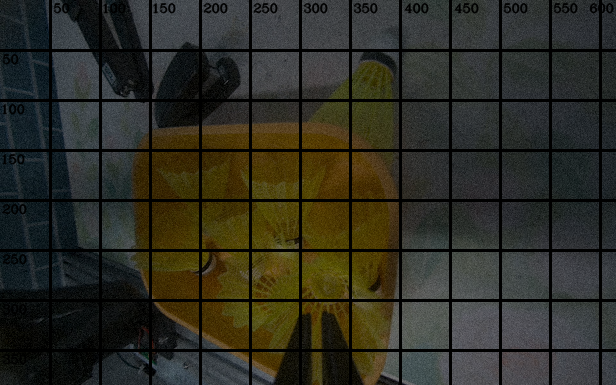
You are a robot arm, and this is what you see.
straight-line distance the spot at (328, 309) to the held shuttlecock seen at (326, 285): 18 mm
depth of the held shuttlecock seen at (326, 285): 164 mm
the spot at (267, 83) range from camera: 210 mm
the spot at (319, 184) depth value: 175 mm
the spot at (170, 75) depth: 205 mm
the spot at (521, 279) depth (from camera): 141 mm
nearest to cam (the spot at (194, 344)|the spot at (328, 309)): the spot at (328, 309)
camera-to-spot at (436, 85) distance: 150 mm
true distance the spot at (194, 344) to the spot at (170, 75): 324 mm
